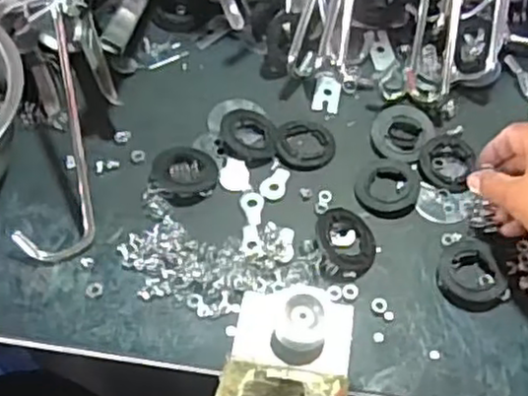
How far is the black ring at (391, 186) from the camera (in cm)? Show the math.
Endpoints: (354, 188), (419, 188)
Actual size ≈ 4.8 cm
Size in pixels = 419 - 354 = 65 px
Focal length ≈ 690 px
Depth = focal length * actual size / size in pixels = 690 * 4.8 / 65 = 51.0 cm
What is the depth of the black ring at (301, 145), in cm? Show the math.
Endpoints: (275, 145), (335, 145)
Actual size ≈ 4.7 cm
Size in pixels = 335 - 275 = 60 px
Depth = focal length * actual size / size in pixels = 690 * 4.7 / 60 = 54.0 cm
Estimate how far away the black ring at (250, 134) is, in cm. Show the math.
Endpoints: (246, 109), (246, 163)
Actual size ≈ 4.1 cm
Size in pixels = 163 - 109 = 54 px
Depth = focal length * actual size / size in pixels = 690 * 4.1 / 54 = 52.4 cm
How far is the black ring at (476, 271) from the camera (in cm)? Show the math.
Endpoints: (435, 278), (507, 278)
Actual size ≈ 5.0 cm
Size in pixels = 507 - 435 = 72 px
Depth = focal length * actual size / size in pixels = 690 * 5.0 / 72 = 47.9 cm
